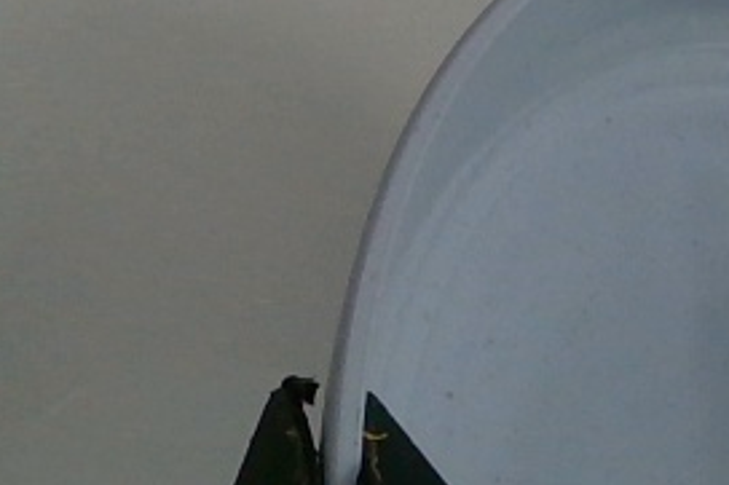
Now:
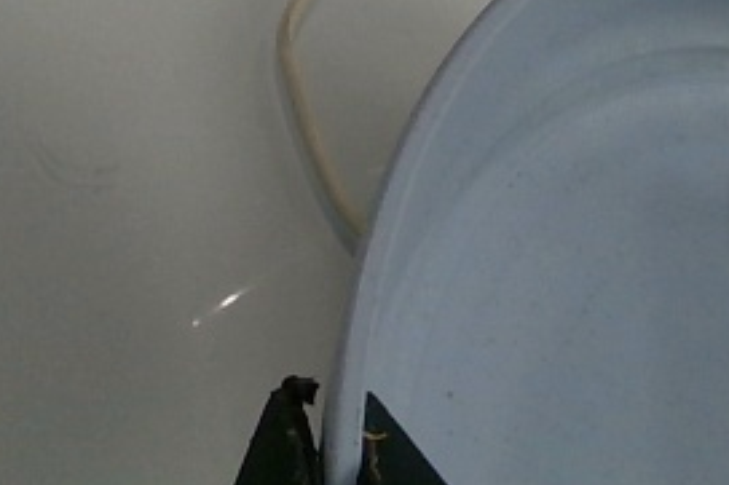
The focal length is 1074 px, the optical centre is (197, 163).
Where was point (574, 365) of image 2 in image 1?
moved
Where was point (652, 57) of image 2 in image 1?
moved
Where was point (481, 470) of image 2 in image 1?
moved
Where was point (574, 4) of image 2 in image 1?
moved
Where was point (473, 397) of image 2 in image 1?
moved
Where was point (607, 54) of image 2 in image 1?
moved
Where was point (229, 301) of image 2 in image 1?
out of view
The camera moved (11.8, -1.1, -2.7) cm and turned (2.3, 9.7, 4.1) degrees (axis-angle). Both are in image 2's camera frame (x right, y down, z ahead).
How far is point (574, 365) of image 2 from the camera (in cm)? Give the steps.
In image 1: it moved, so can't triangulate
Depth ≈ 13.0 cm
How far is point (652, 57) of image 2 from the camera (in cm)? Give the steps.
In image 1: it moved, so can't triangulate
Depth ≈ 15.1 cm
